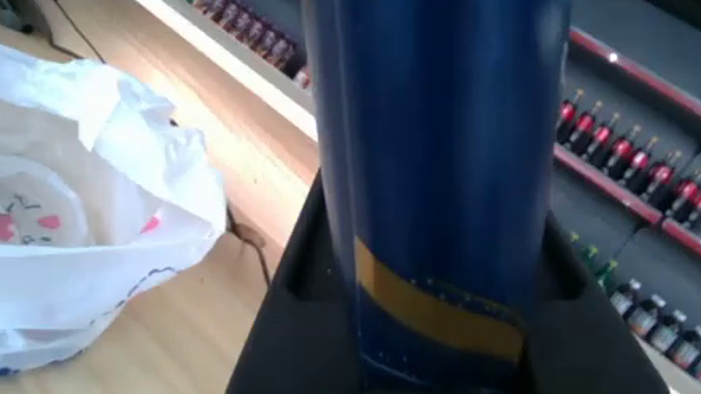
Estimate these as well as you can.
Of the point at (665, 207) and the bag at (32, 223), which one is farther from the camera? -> That would be the point at (665, 207).
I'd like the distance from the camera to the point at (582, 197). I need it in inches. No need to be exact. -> That's 79 in.
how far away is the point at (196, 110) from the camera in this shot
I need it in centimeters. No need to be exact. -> Roughly 67 cm.
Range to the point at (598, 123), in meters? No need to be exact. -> About 1.84 m from the camera.
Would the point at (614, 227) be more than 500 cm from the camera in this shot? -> Nope.
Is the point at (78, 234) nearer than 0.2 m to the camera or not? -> Nope.
